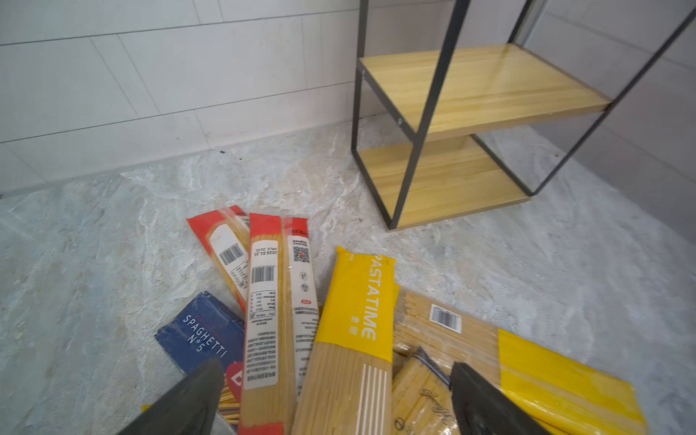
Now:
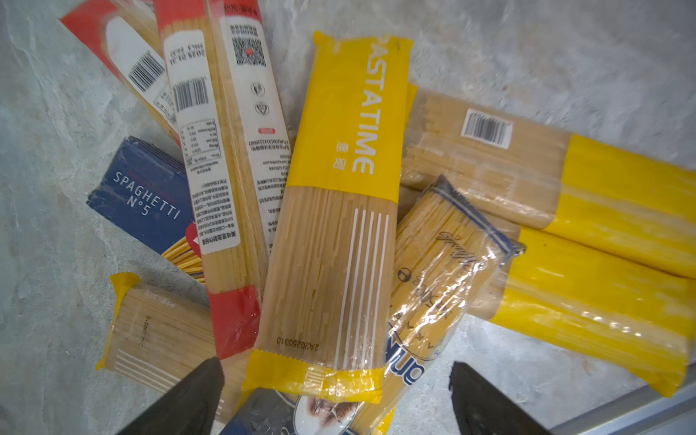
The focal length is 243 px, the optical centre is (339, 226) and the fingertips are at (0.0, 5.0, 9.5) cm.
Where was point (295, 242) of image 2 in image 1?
[321, 385]
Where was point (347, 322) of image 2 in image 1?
out of view
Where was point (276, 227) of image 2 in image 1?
[306, 372]
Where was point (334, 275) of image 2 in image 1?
[348, 417]
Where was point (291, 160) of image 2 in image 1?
[319, 323]
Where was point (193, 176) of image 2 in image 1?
[253, 326]
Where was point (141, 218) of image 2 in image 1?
[194, 354]
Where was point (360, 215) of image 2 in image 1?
[367, 369]
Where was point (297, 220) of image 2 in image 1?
[322, 368]
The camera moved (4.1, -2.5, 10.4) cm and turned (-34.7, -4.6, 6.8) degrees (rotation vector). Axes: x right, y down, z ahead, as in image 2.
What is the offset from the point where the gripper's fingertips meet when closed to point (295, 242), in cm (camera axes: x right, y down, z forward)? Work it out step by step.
Same point in image 1: (321, 385)
Lens distortion: small
Without the rotation = (321, 385) rotated by (34.7, 4.6, -6.8) degrees = (350, 220)
Parallax in x = 350 − 295 = 55 px
Pixels from centre = 350 − 339 = 11 px
Depth = (focal length × move right − pixels from centre × move ahead) / parallax = (243 × 4.1 − 11 × 10.4) / 55 = (996.3 − 114.4) / 55 = 881.9 / 55 = 16.0 cm
Right of the camera = (x − centre x) × depth / focal length = (295 − 339) × 16.0 / 243 = -2.9 cm
Down from the camera = (y − centre y) × depth / focal length = (242 − 226) × 16.0 / 243 = 1.1 cm
Offset = (right, down, depth) − fingertips = (-2.9, 1.1, 16.0) − (0.0, 5.0, 9.5) = (-2.9, -3.9, 6.5) cm
Is that point where the fingertips would close? no
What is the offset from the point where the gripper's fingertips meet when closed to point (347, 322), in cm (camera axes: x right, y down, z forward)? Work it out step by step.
Same point in image 1: out of view, so can't triangulate
Depth ≈ 15.3 cm
Right of the camera ≈ 0.5 cm
Down from the camera ≈ 5.6 cm
Offset = (right, down, depth) − fingertips = (0.5, 5.6, 15.3) − (0.0, 5.0, 9.5) = (0.5, 0.6, 5.8) cm
Is that point where the fingertips would close? no
